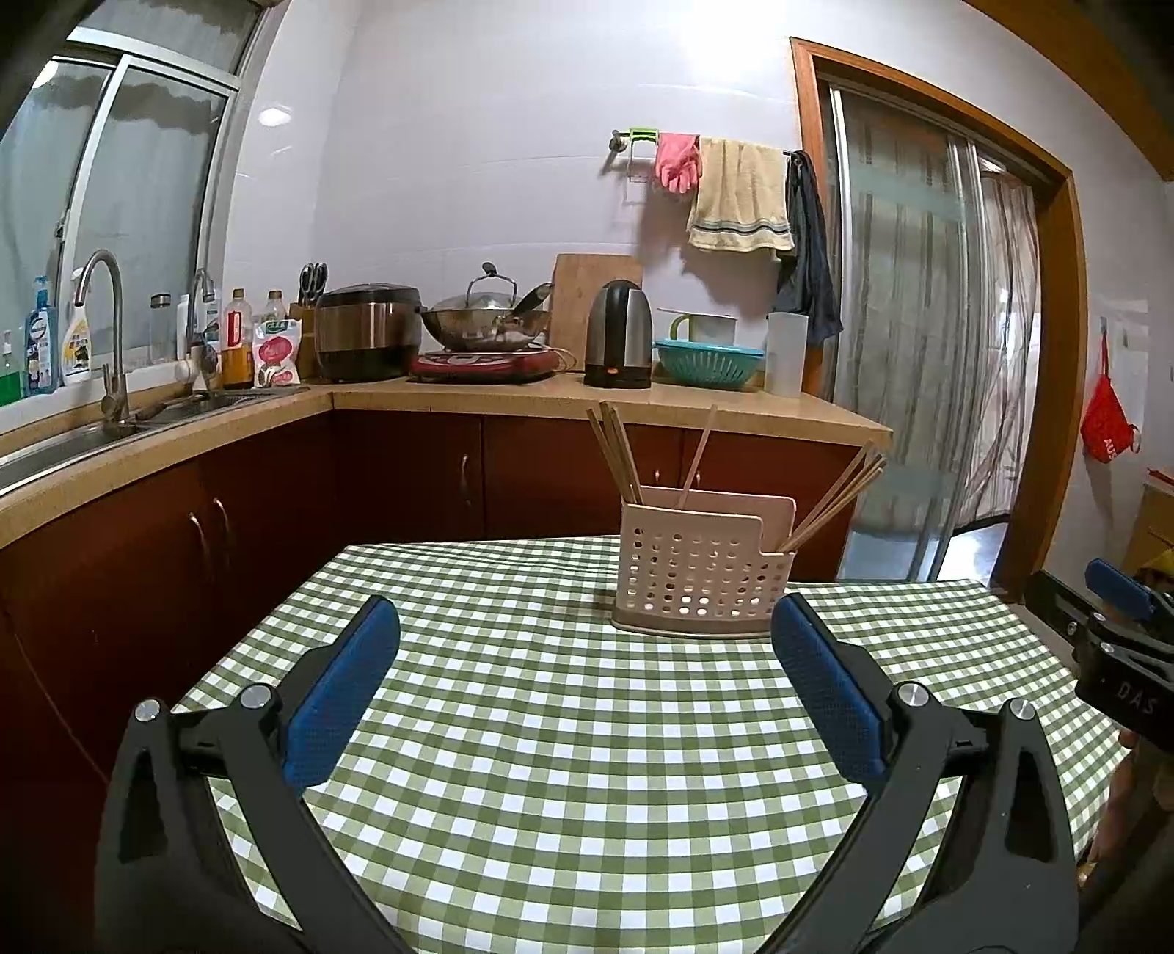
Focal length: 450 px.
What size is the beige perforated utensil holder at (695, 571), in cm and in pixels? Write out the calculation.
Physical size ≈ 15.6 cm
Edge pixels: (699, 636), (710, 491)
Size in the image = √((710 − 699)² + (636 − 491)²) = 145 px
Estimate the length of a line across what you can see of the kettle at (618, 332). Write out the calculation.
Physical size ≈ 13.8 cm
Edge pixels: (587, 332), (651, 334)
Size in the image = √((651 − 587)² + (334 − 332)²) = 64 px
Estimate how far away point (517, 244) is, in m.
1.24
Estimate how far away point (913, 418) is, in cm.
146.8
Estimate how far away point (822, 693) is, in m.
0.08
